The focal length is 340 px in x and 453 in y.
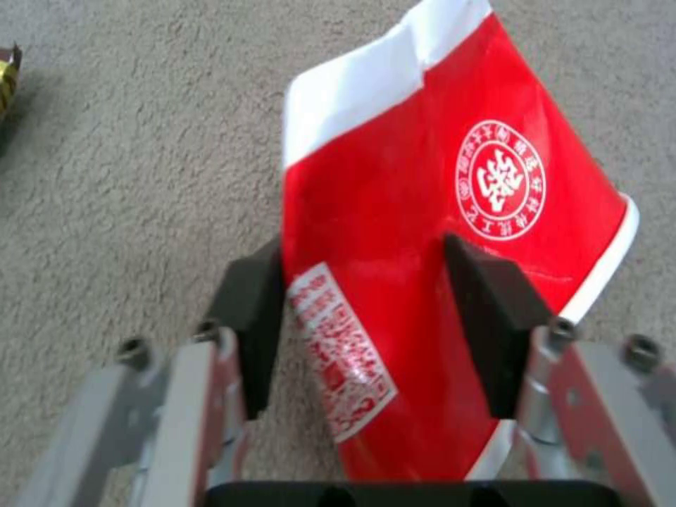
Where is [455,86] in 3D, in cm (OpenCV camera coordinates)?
(4.7, -5.0, 13.5)

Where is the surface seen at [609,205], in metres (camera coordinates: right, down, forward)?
(0.117, -0.016, 0.146)

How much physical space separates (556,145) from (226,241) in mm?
149

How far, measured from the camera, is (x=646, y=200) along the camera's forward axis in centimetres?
16.9

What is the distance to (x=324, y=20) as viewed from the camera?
0.642 ft

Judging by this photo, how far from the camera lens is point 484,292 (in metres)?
0.099

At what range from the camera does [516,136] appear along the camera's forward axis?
0.150m

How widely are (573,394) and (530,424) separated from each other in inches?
0.63

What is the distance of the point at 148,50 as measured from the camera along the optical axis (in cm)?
18.5

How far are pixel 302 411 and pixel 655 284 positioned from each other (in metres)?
0.167

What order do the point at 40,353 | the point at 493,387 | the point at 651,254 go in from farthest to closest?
1. the point at 651,254
2. the point at 40,353
3. the point at 493,387

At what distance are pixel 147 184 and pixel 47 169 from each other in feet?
0.156

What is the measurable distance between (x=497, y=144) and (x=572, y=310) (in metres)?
0.059

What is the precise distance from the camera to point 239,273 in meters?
0.104

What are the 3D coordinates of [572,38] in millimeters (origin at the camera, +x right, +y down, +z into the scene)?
(137, -94, 198)

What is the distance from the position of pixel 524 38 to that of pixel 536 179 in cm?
8.7

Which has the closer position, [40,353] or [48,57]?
[40,353]

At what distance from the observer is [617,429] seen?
0.060 m

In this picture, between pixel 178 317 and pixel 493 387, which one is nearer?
pixel 493 387

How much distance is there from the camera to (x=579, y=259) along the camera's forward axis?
0.139 m

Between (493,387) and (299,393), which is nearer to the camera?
(493,387)

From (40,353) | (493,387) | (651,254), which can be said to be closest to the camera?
(493,387)

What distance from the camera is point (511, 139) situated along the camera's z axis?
0.489 ft
